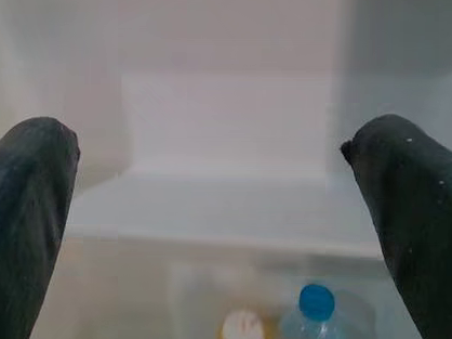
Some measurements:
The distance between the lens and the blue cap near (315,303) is 35 cm.
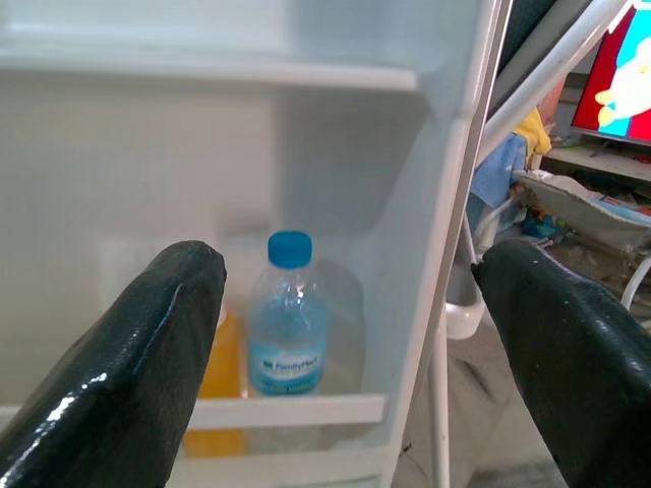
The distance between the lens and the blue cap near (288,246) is 26 cm.
